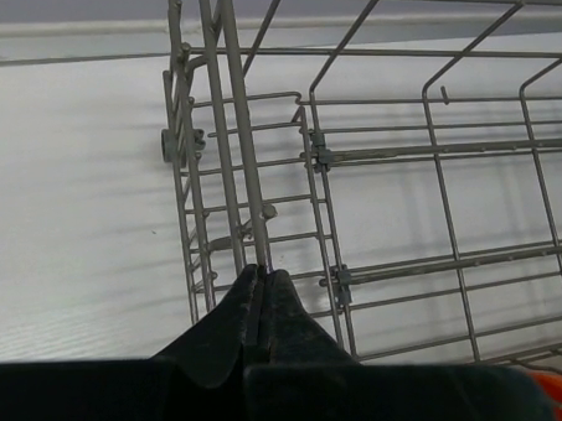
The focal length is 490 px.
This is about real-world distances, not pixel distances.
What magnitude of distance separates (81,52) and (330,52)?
20.5 cm

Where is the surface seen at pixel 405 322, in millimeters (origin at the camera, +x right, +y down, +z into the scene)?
(105, 95, 405)

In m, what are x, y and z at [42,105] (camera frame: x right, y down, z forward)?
(-0.185, -0.081, 0.381)

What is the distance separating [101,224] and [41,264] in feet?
0.164

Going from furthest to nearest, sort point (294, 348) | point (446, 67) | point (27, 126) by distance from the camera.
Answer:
point (446, 67) → point (27, 126) → point (294, 348)

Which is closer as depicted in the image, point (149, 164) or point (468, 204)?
point (149, 164)

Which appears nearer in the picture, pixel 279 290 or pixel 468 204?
pixel 279 290

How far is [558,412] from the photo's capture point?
0.319m

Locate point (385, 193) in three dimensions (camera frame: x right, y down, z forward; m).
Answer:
(0.092, -0.015, 0.426)

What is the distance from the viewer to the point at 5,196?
14.07 inches

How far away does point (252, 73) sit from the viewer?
42.2cm

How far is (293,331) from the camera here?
0.303 feet

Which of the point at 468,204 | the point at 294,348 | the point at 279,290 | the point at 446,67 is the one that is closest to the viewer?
the point at 294,348

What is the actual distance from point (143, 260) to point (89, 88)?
0.481ft

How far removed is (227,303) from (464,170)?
391mm

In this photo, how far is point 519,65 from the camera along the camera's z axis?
497 millimetres

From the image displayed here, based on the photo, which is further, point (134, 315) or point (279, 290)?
point (134, 315)

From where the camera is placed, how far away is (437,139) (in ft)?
1.460

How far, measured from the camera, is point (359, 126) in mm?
431

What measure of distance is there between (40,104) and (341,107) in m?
0.247

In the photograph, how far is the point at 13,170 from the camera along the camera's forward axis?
36.3cm

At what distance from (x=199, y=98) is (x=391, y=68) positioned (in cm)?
19.0

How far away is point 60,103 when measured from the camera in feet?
1.261
